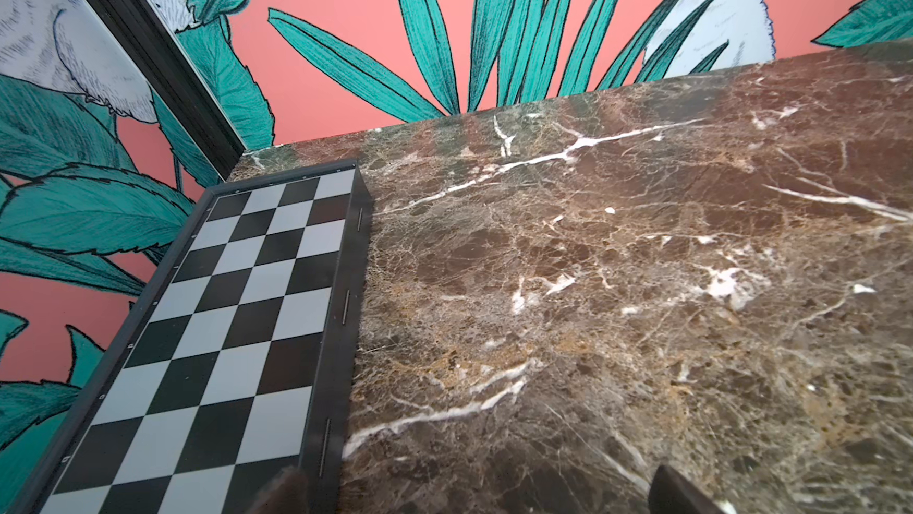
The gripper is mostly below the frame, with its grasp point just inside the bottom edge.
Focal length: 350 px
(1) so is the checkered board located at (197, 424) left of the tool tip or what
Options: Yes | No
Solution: Yes
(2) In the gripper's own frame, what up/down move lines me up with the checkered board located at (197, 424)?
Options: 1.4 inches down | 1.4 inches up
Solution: 1.4 inches down
